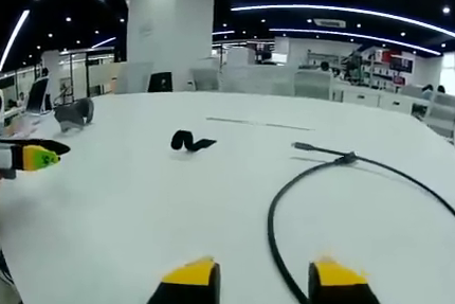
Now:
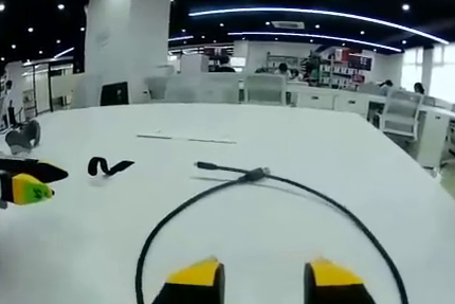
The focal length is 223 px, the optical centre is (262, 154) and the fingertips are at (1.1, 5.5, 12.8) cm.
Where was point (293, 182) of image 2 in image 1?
[385, 165]
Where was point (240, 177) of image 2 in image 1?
[337, 159]
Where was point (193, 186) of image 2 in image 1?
[293, 166]
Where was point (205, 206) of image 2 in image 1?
[305, 185]
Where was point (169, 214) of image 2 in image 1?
[278, 192]
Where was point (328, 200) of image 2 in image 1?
[415, 182]
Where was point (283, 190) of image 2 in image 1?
[373, 172]
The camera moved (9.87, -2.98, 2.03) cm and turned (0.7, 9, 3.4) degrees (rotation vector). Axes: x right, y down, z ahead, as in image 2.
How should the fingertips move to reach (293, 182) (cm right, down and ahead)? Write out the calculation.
In image 1: (385, 165)
Lens distortion: too large to triangulate
Estimated depth ~ 32.3 cm
Right of the camera = (x - centre x) * depth / focal length = (293 - 262) * 32.3 / 223 = 4.5 cm
Down from the camera = (y - centre y) * depth / focal length = (182 - 154) * 32.3 / 223 = 4.1 cm
Offset = (right, down, depth) - fingertips = (4.5, 4.1, 32.3) - (1.1, 5.5, 12.8) = (3.4, -1.4, 19.5) cm
Between the fingers? no
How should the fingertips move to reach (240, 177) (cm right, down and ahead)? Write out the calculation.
In image 1: (337, 159)
Lens distortion: small
Without the rotation = (337, 159) rotated by (-0.7, -9, -3.4) degrees = (300, 158)
Shift in x = 300 - 240 = 60 px
Pixels from centre = 300 - 262 = 38 px
Depth = (focal length * move right - pixels from centre * move ahead) / shift = (223 * 9.87 - 38 * 2.03) / 60 = (2201.01 - 77.14) / 60 = 2123.87 / 60 = 35.4 cm
Right of the camera = (x - centre x) * depth / focal length = (240 - 262) * 35.4 / 223 = -3.5 cm
Down from the camera = (y - centre y) * depth / focal length = (177 - 154) * 35.4 / 223 = 3.7 cm
Offset = (right, down, depth) - fingertips = (-3.5, 3.7, 35.4) - (1.1, 5.5, 12.8) = (-4.6, -1.8, 22.6) cm
Between the fingers? no
